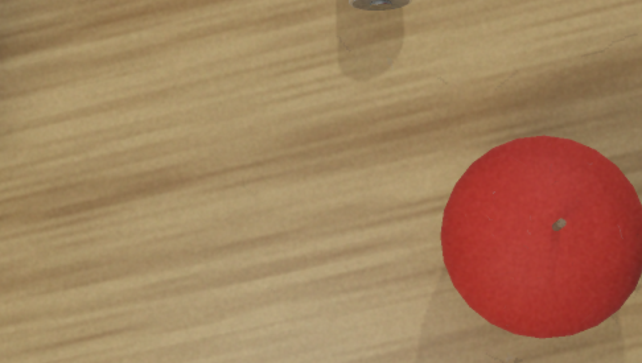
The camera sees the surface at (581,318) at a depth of 39.4 cm.
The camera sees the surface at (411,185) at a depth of 44.4 cm.
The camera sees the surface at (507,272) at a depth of 38.7 cm.
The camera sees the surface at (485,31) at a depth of 45.1 cm.
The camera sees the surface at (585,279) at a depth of 38.5 cm.
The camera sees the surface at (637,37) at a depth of 44.9 cm.
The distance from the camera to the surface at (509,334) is 43.7 cm.
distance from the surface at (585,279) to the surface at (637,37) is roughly 10.4 cm
